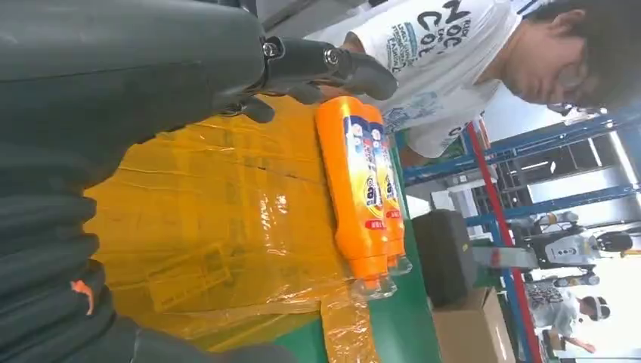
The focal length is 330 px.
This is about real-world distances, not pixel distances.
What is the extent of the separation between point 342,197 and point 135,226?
28.2cm

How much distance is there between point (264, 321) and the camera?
329mm

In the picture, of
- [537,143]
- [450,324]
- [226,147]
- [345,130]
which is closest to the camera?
[226,147]

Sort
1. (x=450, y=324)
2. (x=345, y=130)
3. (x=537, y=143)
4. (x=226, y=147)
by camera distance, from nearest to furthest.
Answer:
(x=226, y=147), (x=345, y=130), (x=450, y=324), (x=537, y=143)

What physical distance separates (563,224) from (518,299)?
990mm

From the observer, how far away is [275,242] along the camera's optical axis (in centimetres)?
36.6

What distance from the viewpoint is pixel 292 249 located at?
390mm

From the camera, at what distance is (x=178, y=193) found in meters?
0.277

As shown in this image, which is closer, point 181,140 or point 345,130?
point 181,140

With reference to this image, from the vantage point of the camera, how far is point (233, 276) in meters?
0.303

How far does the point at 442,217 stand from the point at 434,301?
0.207 meters

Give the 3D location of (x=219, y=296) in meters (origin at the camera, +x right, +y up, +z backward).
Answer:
(-0.093, -0.100, -0.284)

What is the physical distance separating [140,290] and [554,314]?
341.3cm

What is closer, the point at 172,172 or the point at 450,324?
the point at 172,172

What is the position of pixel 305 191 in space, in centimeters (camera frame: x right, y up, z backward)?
(-2.7, -1.1, -45.0)

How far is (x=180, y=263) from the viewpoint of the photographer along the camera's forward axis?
26.1 centimetres

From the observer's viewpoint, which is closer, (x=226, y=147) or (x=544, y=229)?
(x=226, y=147)

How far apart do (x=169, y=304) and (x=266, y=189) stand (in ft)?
0.544

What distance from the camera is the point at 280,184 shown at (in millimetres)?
404

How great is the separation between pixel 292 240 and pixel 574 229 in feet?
9.997

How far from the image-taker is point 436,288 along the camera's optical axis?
78.5 centimetres

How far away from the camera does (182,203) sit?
0.912 ft

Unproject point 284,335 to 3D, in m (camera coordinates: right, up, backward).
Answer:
(-0.044, -0.166, -0.352)
